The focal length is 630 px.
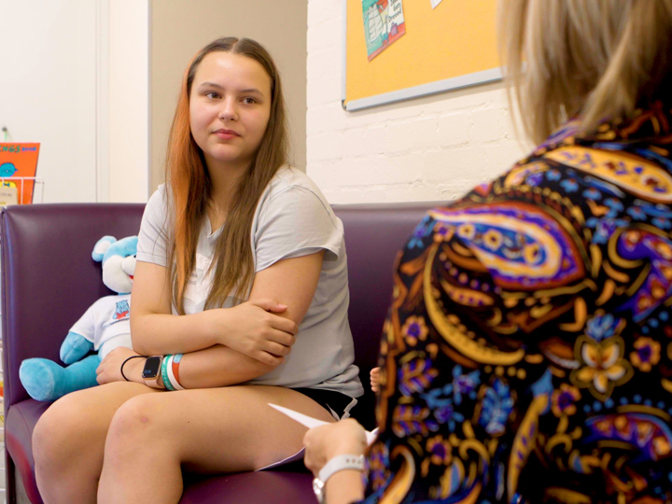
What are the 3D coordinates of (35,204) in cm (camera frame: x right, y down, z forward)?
(-79, -12, 166)

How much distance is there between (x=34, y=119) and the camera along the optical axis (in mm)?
3551

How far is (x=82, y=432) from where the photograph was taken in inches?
42.5

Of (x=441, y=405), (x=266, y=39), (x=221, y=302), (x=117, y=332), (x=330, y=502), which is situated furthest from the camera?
(x=266, y=39)

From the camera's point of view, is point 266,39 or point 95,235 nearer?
point 95,235

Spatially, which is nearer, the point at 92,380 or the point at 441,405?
the point at 441,405

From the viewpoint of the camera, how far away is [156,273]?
1351 millimetres

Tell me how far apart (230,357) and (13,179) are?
143cm

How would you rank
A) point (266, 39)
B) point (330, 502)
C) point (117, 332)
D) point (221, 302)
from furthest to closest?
point (266, 39)
point (117, 332)
point (221, 302)
point (330, 502)

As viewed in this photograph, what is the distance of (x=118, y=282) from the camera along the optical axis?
63.7 inches

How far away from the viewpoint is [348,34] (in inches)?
80.9

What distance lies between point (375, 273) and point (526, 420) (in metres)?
1.06

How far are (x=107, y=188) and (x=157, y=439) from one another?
3.11 metres

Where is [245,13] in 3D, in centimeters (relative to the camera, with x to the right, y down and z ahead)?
(-53, -140, 369)

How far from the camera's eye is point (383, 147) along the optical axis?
194 cm

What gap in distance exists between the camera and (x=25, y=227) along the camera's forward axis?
5.22 feet

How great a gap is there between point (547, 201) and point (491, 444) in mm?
153

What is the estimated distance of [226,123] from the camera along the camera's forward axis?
131cm

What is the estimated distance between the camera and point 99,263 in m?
1.69

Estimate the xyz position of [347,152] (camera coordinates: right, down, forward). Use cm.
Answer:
(4, -33, 210)

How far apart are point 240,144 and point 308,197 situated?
225 millimetres

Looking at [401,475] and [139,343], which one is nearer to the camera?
[401,475]

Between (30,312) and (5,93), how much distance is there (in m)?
2.41
